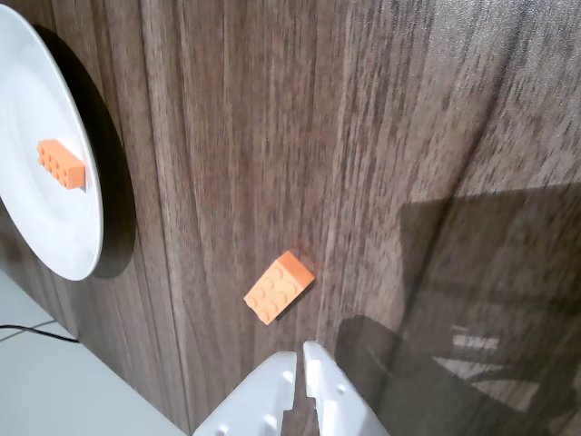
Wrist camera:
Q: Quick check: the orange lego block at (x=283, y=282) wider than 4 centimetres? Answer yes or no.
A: No.
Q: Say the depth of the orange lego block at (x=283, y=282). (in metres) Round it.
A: Approximately 0.13 metres.
